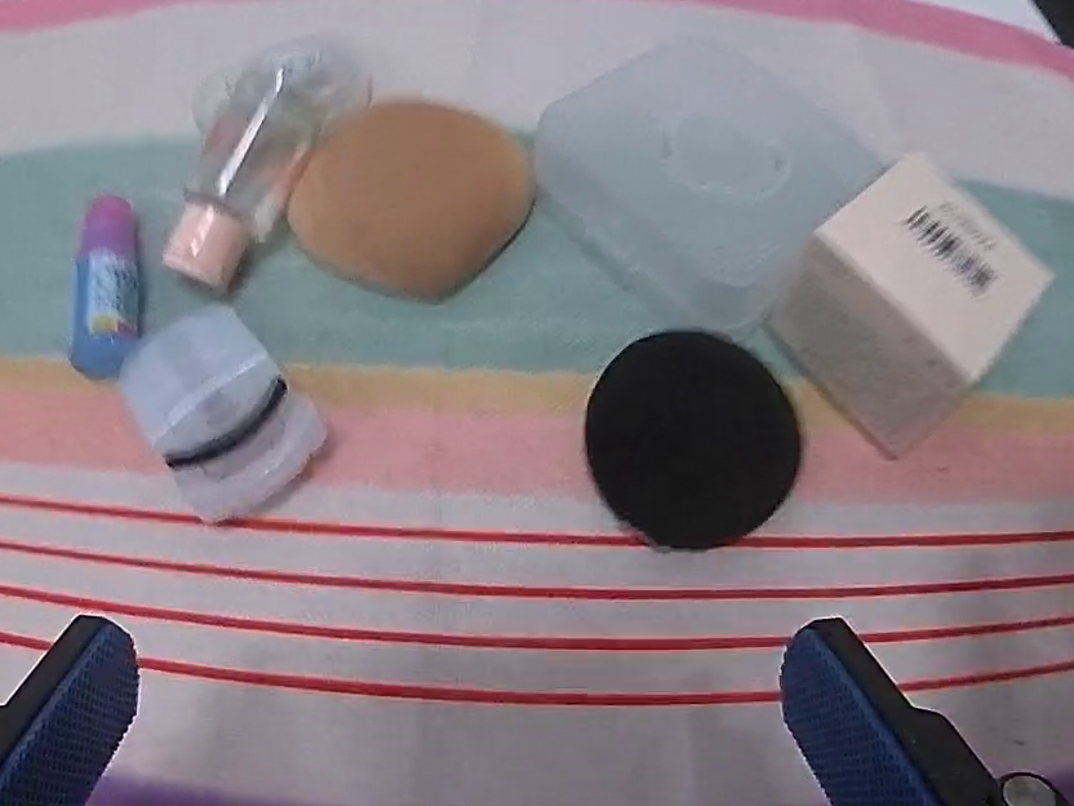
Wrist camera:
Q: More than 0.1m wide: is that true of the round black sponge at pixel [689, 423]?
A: No
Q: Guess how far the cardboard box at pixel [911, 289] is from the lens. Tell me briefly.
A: About 0.154m.
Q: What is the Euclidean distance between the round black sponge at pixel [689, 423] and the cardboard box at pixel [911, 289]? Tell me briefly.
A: 0.061m or so.
